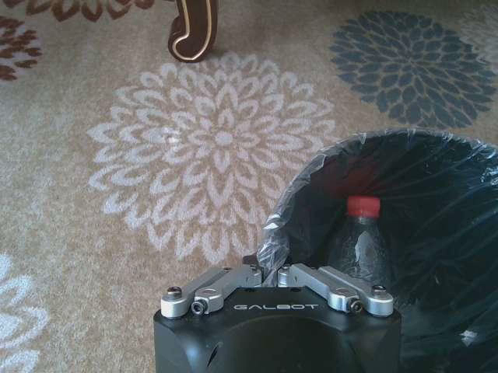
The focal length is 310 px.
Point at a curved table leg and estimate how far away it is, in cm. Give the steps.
Pixel: (193, 30)
Endpoints: (171, 31), (216, 31)
Size in pixels = 216 - 171 = 45 px
Actual size ≈ 8.9 cm
Distance from the camera = focal length * actual size / size in pixels = 310 * 8.9 / 45 = 61.3 cm
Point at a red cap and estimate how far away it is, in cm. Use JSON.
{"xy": [363, 206], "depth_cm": 24.1}
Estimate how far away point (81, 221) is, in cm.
45.5
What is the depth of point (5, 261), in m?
0.420
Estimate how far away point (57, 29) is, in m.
0.630
